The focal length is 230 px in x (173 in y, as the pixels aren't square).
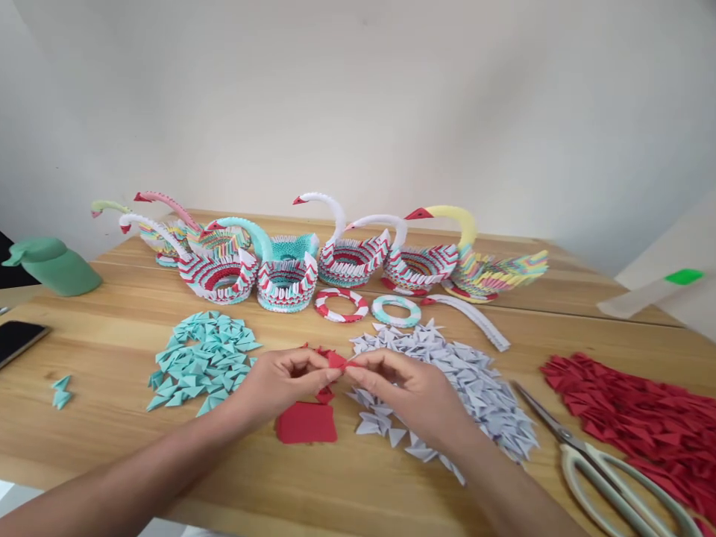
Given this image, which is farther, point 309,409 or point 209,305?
point 209,305

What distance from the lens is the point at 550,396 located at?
1.326ft

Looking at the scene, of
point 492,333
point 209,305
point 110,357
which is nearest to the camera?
point 110,357

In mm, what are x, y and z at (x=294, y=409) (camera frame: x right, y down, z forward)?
(-78, 228, 276)

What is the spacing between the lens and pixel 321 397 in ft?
0.97

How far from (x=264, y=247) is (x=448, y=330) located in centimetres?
37.3

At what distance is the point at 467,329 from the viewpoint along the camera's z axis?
484mm

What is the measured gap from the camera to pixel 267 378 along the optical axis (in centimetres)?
21.3

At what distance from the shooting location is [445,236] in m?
0.70

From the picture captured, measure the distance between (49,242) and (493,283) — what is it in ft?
2.55

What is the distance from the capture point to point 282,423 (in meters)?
0.26

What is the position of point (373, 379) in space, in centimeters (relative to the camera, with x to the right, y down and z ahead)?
(1.2, 14.0, 23.8)

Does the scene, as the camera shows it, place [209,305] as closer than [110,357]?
No

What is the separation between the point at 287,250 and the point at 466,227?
336 mm

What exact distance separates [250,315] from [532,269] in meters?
0.51

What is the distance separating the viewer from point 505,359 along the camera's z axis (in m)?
0.44

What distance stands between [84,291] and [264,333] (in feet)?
1.22

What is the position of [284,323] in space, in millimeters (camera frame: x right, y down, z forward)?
(-123, 124, 381)

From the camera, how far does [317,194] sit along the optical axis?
36.4 cm

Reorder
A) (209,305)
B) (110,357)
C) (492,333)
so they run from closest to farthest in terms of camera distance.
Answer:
(110,357) → (209,305) → (492,333)

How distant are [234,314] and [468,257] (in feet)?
1.44

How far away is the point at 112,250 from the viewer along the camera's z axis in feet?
1.40
